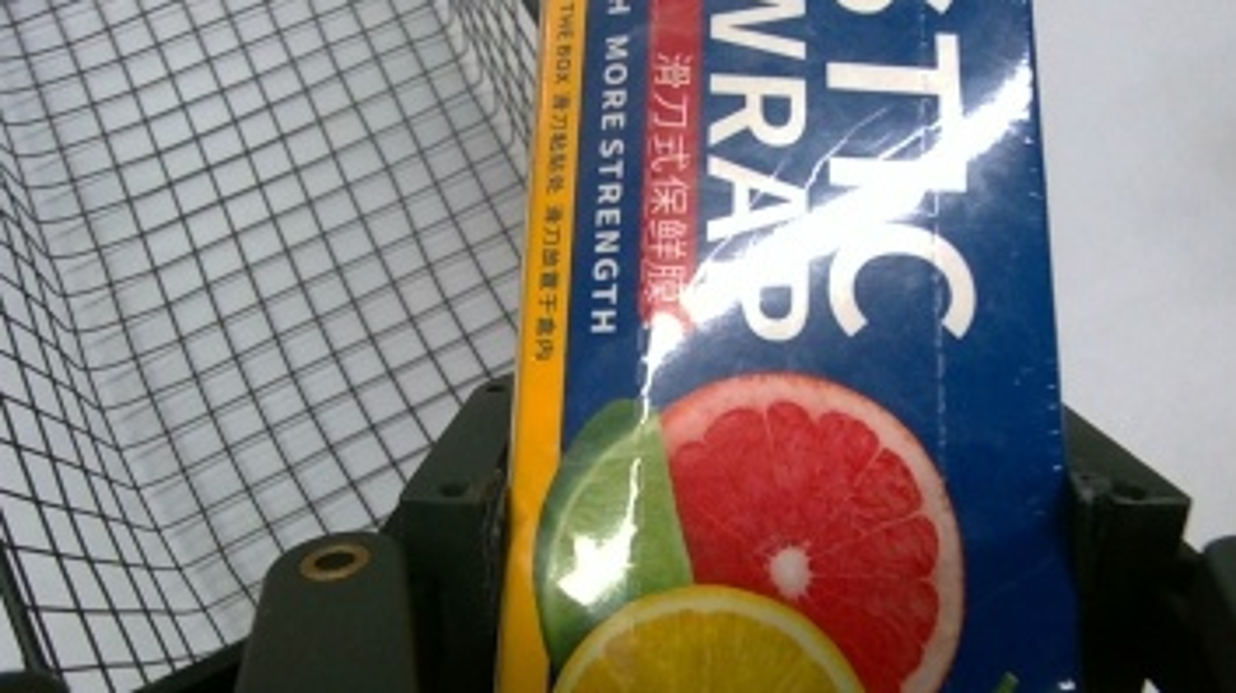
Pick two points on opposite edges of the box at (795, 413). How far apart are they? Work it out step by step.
Physical span ≈ 5.7 cm
Edge pixels: (516, 413), (1059, 413)
Span in the image = 1059 - 516 = 543 px
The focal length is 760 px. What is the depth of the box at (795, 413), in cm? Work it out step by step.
Distance from the camera = focal length * physical span / span in the image = 760 * 5.7 / 543 = 8.0 cm
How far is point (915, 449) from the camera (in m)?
0.08
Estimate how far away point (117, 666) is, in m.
0.22
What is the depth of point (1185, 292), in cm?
26.0
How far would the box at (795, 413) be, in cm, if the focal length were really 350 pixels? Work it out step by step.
Distance from the camera = focal length * physical span / span in the image = 350 * 5.7 / 543 = 3.7 cm
